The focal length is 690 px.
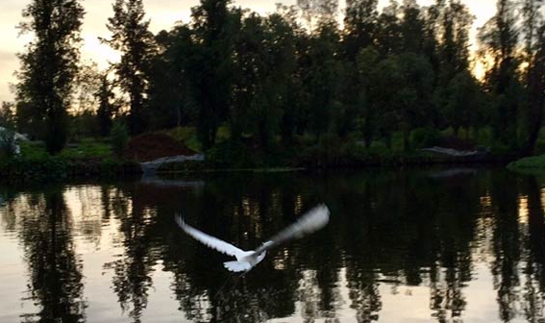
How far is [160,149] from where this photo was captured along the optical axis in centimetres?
7513

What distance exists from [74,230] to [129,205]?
977 centimetres

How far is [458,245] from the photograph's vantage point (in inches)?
827

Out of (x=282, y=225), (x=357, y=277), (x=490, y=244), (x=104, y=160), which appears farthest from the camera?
(x=104, y=160)

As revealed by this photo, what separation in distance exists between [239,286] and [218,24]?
65022 mm

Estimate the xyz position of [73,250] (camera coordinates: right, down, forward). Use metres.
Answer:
(-6.38, 2.85, 22.12)

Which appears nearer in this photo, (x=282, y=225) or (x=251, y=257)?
(x=251, y=257)

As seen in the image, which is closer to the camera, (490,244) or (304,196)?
(490,244)

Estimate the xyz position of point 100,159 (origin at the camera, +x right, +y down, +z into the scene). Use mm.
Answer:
(-17488, -245, 70233)

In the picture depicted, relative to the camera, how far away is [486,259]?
18699mm

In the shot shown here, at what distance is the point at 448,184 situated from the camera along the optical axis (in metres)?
48.6

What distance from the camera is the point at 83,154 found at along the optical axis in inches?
2826

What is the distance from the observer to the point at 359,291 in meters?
15.2

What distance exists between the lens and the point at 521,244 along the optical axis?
20.9 metres

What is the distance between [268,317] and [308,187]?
1343 inches

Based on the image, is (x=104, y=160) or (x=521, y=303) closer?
(x=521, y=303)

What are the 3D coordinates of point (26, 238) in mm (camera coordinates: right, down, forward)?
(-8876, 2790, 24858)

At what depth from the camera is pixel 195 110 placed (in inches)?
3104

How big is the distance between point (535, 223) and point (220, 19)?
5798 cm

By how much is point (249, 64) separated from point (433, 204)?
156ft

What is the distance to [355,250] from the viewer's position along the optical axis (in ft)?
67.1

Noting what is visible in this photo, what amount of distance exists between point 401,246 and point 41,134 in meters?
60.6

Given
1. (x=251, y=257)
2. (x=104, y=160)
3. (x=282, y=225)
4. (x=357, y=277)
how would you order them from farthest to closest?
1. (x=104, y=160)
2. (x=282, y=225)
3. (x=357, y=277)
4. (x=251, y=257)
